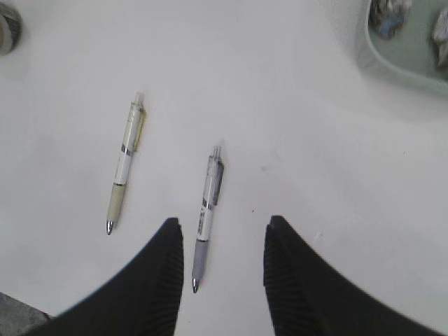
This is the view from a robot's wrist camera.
Suppose the grey pen at column 208, row 203 got nudged directly away from the yellow pen at column 124, row 157. Would it move to the right or left in the image?
A. right B. left
A. right

Would shifting the gripper to the right, as the camera sees it, shrink its sideways misalignment with the yellow pen at column 124, row 157?
A. no B. yes
A. no

